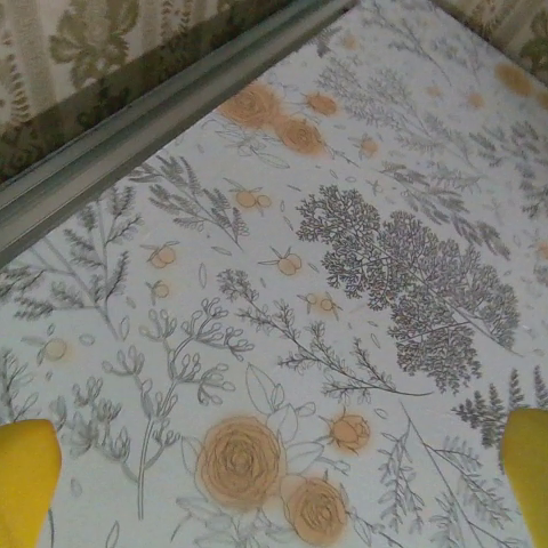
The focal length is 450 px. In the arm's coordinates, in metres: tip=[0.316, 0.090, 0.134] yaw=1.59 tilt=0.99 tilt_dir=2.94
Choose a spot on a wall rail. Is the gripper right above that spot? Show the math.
Wall rail: at (97, 150)
Spot straight below the gripper: (196, 479)
Error right in the image ≈ -0.069 m
Error up in the image ≈ 0.171 m
Image right, in the arm's axes = (cos(yaw), sin(yaw)) = (cos(1.59), sin(1.59)) = (-0.019, 1.000)
Image up, in the arm's axes = (-sin(yaw), cos(yaw)) = (-1.000, -0.019)
Move = error right × image right + error up × image up = -0.069 × (-0.019, 1.000) + 0.171 × (-1.000, -0.019) = (-0.170, -0.072) m
Goal = tip + move = (0.316, 0.090) + (-0.170, -0.072) = (0.146, 0.018) m
Length of the move = √((-0.170)² + (-0.072)²) = 0.185 m
Lined up (within 0.02 m)? 0.185 ≥ 0.02, so no
